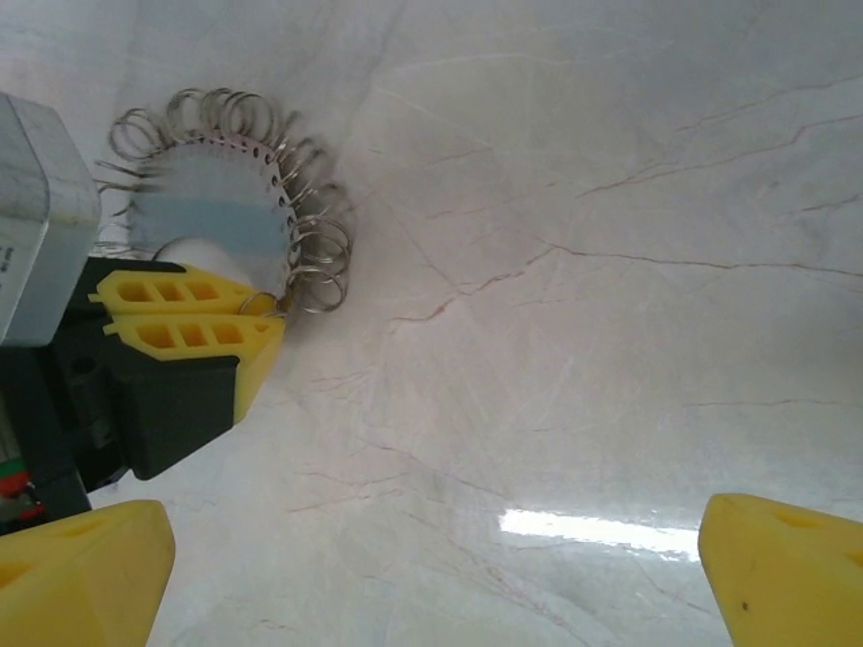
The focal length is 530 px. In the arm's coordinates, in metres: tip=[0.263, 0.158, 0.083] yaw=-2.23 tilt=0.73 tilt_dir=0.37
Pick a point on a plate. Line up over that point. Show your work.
Plate: pixel (209, 216)
Where the gripper would land: (589, 423)
Offset right in the image ≈ -0.189 m
Offset up in the image ≈ 0.071 m
Image right, in the arm's axes = (cos(yaw), sin(yaw)) = (cos(-2.23), sin(-2.23)) = (-0.612, -0.790)
Image up, in the arm's axes = (-sin(yaw), cos(yaw)) = (0.790, -0.612)
Move = offset right * image right + offset up * image up = -0.189 * (-0.612, -0.790) + 0.071 * (0.790, -0.612) = (0.172, 0.106) m
Target = tip + move = (0.263, 0.158) + (0.172, 0.106) = (0.435, 0.264) m
Distance to move = sqrt(0.172^2 + 0.106^2) = 0.202 m
Lined up before moving (within 0.02 m)? 0.202 >= 0.02, so no
